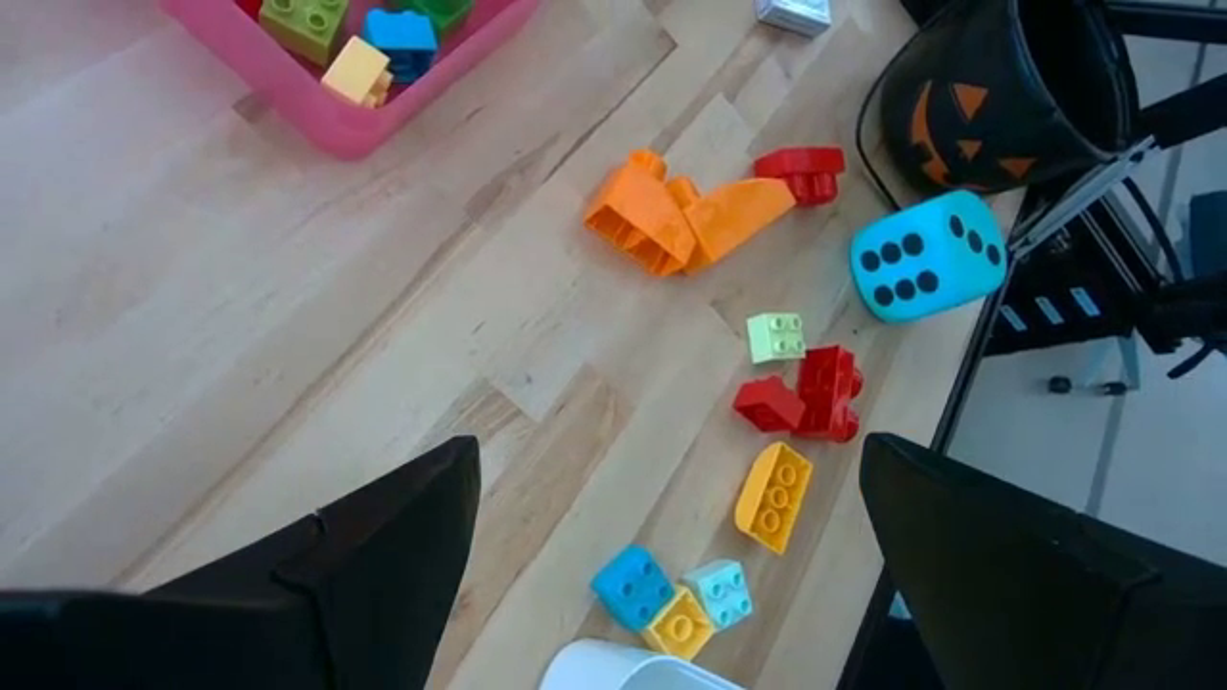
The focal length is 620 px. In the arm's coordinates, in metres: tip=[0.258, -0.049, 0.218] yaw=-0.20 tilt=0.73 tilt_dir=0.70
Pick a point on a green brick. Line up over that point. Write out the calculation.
Green brick: pixel (773, 328)
Going straight down, the gripper lands at: (412, 471)
Error right in the picture ≈ 0.226 m
Error up in the picture ≈ 0.095 m
Picture right, in the arm's axes = (cos(yaw), sin(yaw)) = (cos(-0.20), sin(-0.20)) = (0.980, -0.199)
Picture up, in the arm's axes = (-sin(yaw), cos(yaw)) = (0.199, 0.980)
Move = error right × picture right + error up × picture up = 0.226 × (0.980, -0.199) + 0.095 × (0.199, 0.980) = (0.240, 0.048) m
New position = tip + move = (0.258, -0.049) + (0.240, 0.048) = (0.498, -0.001) m
Distance to move = √(0.240² + 0.048²) = 0.245 m
Lined up to begin with (within 0.02 m)? 0.245 ≥ 0.02, so no
